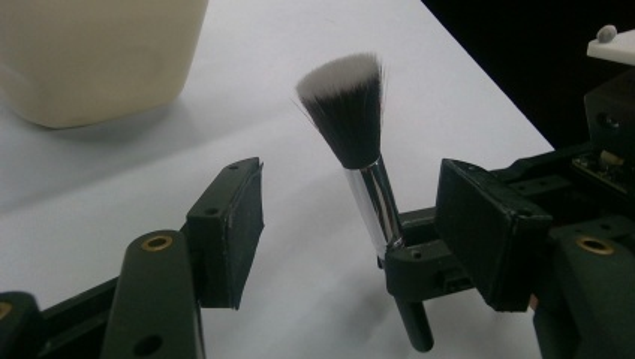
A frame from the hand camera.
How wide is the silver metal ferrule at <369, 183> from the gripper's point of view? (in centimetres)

1.2 centimetres.

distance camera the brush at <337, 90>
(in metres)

0.094 metres.

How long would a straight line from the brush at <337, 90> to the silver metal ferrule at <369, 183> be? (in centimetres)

3.4 centimetres.

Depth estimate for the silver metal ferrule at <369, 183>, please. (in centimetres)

11.0 centimetres.

